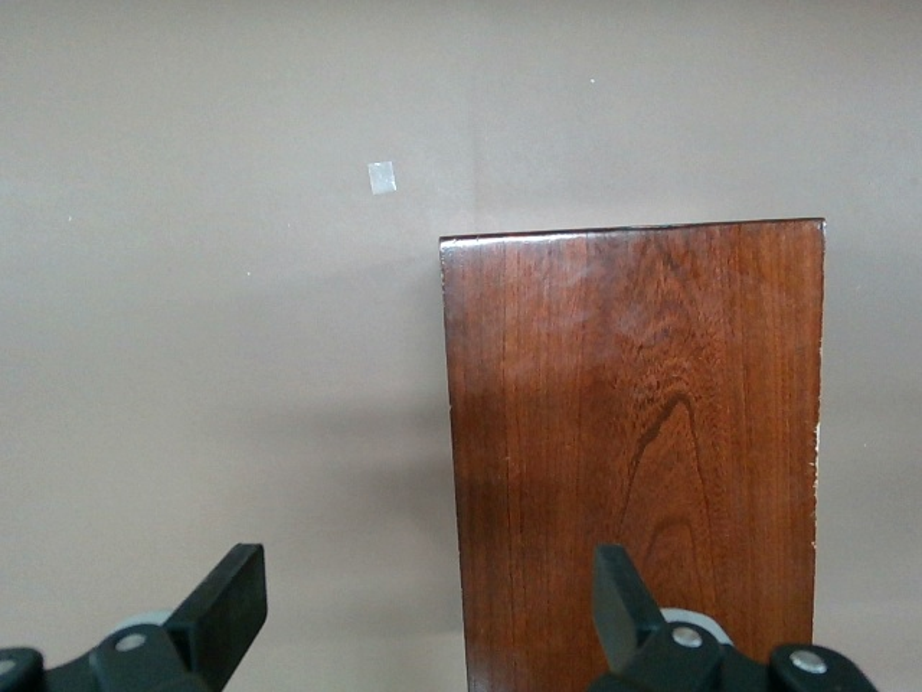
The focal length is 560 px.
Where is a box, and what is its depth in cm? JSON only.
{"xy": [634, 433], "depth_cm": 38.1}
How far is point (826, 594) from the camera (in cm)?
63.0
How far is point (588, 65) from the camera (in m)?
0.549
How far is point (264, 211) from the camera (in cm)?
55.7
